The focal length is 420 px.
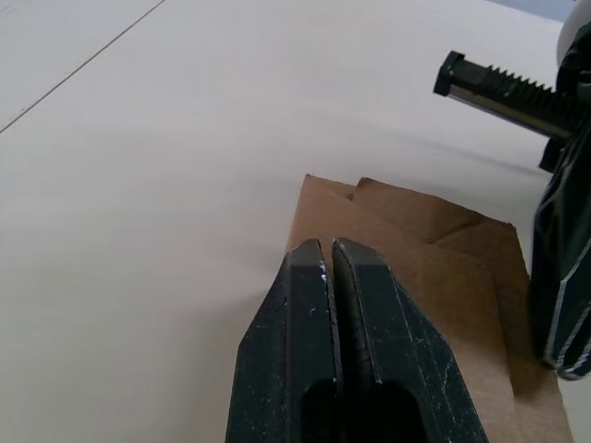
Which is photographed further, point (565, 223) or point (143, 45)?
point (143, 45)

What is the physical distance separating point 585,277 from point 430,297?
3.3cm

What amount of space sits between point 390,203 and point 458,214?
2.3cm

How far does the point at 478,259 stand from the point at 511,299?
0.044 feet

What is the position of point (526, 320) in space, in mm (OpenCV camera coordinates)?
(56, 24, 103)

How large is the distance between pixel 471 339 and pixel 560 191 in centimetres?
4.0

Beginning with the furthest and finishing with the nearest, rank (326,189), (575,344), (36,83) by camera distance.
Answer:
1. (36,83)
2. (326,189)
3. (575,344)

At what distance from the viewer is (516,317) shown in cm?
10.4

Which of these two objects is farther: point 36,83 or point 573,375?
point 36,83

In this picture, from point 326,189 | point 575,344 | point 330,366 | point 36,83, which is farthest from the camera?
point 36,83

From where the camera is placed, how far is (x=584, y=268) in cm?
8.4

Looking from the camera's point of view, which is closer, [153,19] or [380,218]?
[380,218]

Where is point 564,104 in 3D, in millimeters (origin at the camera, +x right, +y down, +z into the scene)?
(86, -37, 135)

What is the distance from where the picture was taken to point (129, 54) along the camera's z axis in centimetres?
26.1

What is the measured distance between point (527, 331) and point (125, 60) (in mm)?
256

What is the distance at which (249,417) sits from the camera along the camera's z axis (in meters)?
0.055

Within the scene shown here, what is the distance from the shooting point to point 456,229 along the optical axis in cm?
12.3

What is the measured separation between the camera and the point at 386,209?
120mm

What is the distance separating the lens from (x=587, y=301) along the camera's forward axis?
0.084 metres

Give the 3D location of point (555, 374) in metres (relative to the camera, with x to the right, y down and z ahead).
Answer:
(0.060, 0.035, 0.097)

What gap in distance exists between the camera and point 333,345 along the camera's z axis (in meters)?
0.063

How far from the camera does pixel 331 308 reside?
0.070 metres

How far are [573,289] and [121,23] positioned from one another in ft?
1.009
